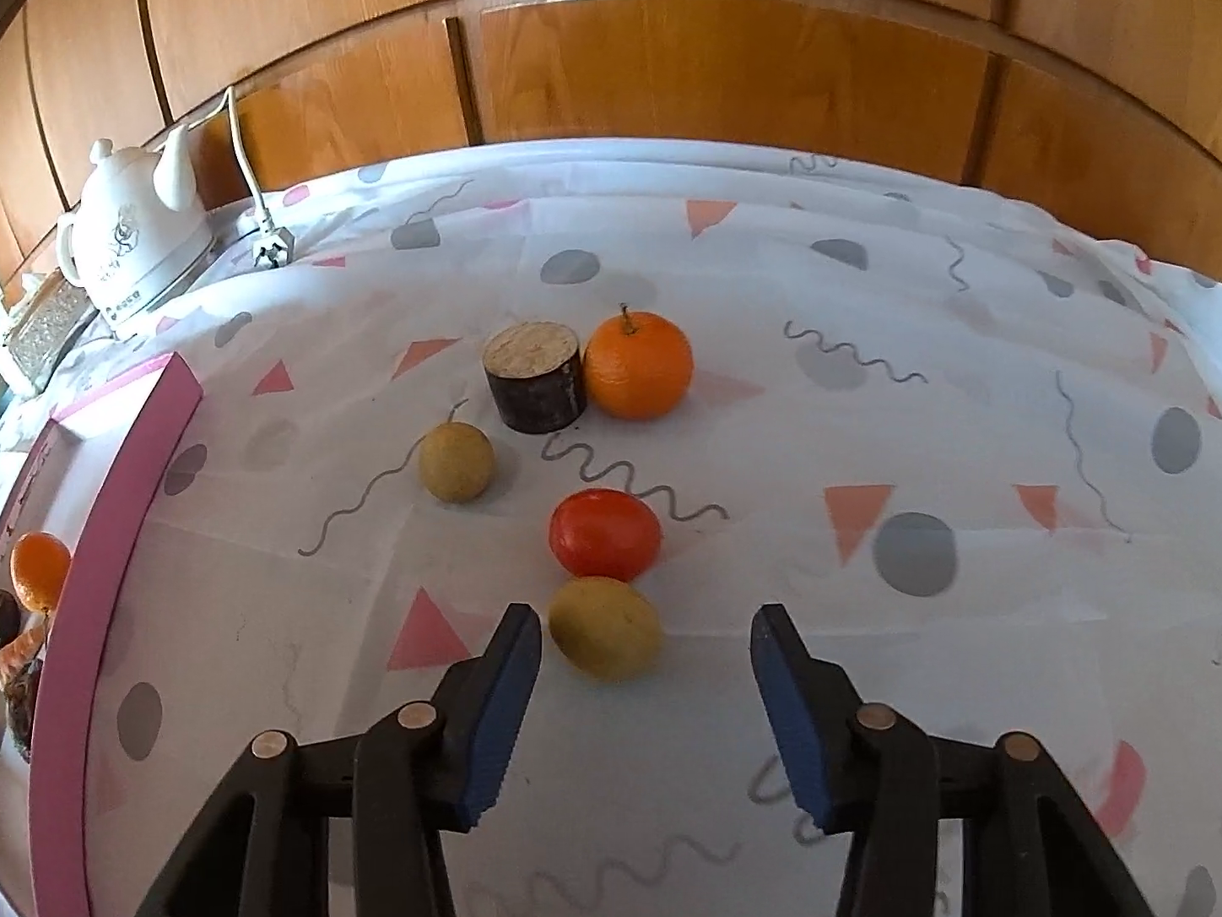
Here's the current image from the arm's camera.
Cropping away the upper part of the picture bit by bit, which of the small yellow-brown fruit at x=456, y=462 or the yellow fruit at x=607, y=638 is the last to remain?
the yellow fruit
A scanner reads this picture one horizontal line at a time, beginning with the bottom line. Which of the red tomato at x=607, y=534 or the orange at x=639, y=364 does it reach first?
the red tomato
